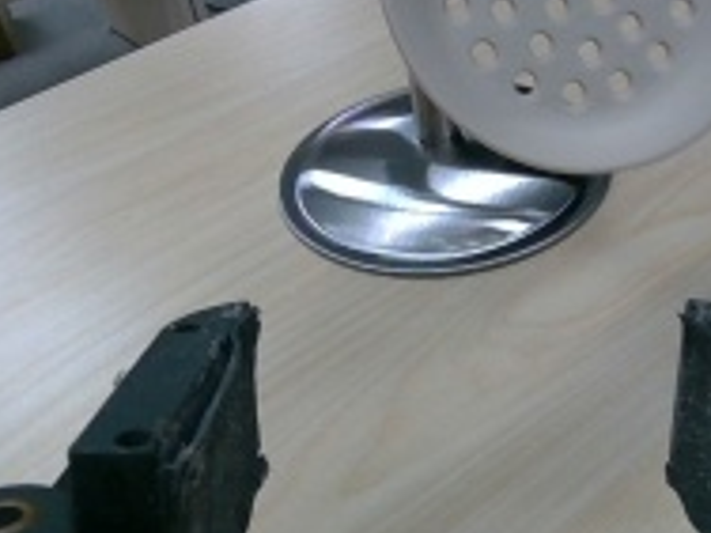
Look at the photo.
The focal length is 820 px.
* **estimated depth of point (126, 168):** 0.412 m
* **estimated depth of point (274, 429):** 0.271 m
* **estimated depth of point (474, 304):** 0.301 m
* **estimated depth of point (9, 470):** 0.275 m
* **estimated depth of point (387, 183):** 0.359 m
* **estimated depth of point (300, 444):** 0.264 m
